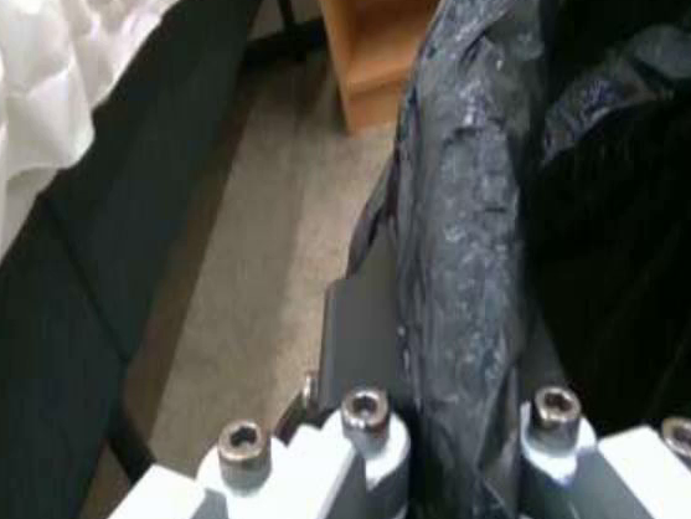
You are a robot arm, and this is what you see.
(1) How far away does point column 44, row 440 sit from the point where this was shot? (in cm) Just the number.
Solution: 36.8
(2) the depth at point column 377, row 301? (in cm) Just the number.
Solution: 11.9
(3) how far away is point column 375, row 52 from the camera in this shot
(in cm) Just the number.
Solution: 109.1
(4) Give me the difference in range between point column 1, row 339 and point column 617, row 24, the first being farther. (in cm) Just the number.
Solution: 19.0
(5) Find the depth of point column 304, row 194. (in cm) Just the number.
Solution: 97.9
